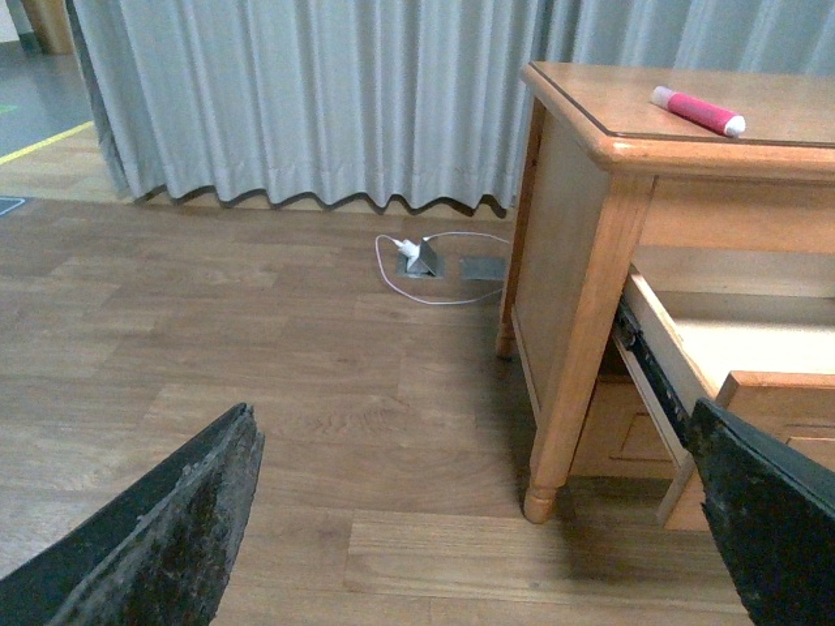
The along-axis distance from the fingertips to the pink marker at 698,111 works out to 369 mm.
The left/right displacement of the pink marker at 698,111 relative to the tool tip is 220 mm right.
